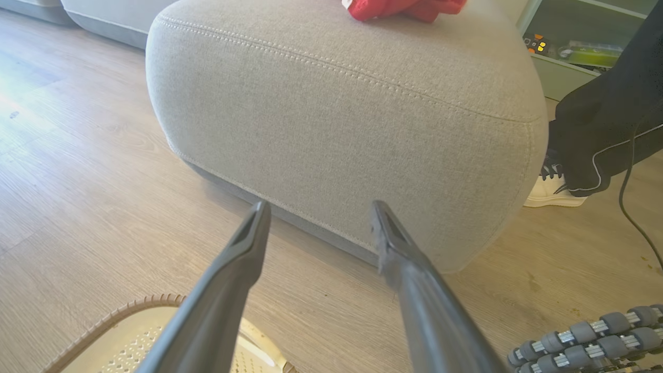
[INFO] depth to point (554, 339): 0.29 metres
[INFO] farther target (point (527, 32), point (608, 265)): point (527, 32)
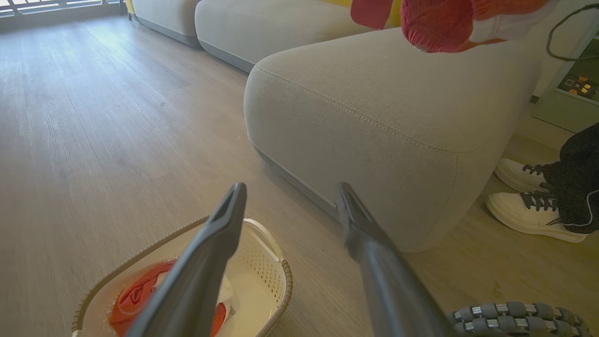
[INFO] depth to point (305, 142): 0.51 metres
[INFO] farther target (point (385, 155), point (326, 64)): point (326, 64)
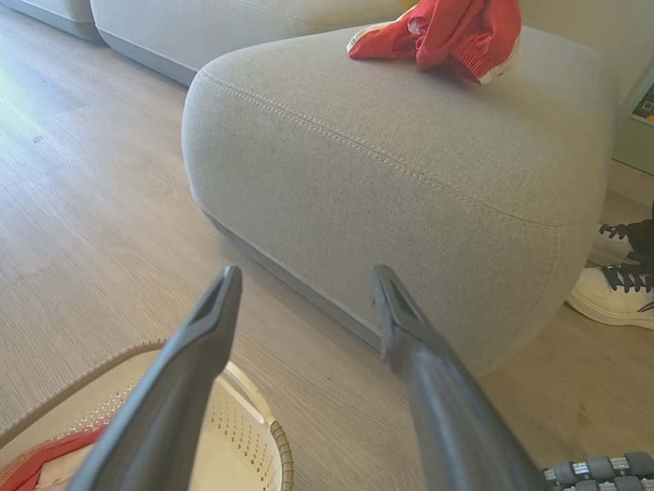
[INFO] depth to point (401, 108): 0.37 metres
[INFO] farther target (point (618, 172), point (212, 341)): point (618, 172)
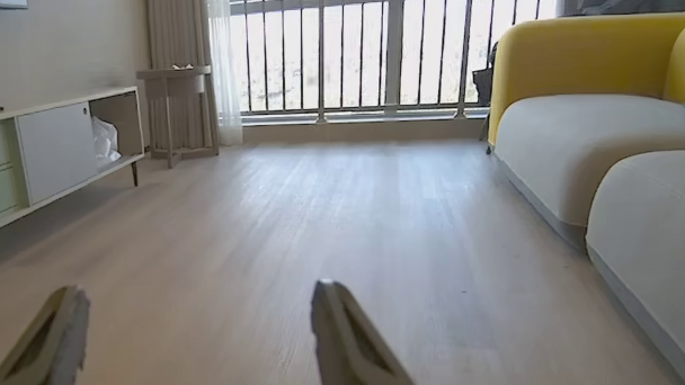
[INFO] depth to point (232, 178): 2.75 metres
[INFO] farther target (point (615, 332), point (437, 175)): point (437, 175)
